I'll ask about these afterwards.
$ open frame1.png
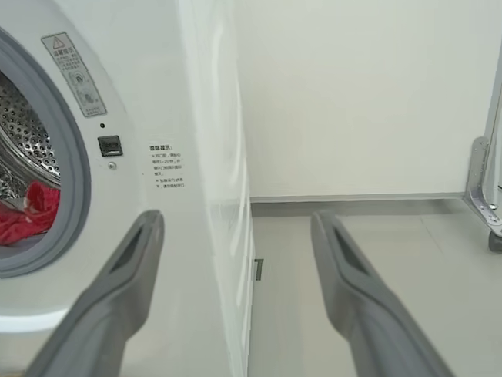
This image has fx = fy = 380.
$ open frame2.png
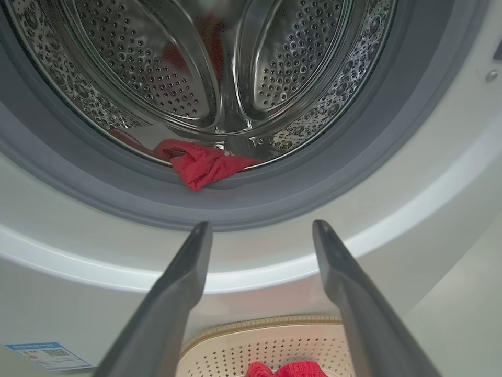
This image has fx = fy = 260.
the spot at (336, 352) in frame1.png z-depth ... 67.6 cm.
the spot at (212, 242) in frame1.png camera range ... 39.3 cm.
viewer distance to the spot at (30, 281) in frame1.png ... 44.2 cm.
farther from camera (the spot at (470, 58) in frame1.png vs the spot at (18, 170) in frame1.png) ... The spot at (470, 58) in frame1.png.
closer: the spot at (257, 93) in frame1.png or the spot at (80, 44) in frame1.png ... The spot at (80, 44) in frame1.png.
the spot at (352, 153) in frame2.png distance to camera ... 20.6 cm.
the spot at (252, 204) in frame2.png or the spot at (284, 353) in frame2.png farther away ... The spot at (284, 353) in frame2.png.
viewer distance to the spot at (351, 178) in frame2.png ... 21.2 cm.
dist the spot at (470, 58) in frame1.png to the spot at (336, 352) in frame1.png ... 71.8 cm.
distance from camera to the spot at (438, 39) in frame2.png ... 16.0 cm.
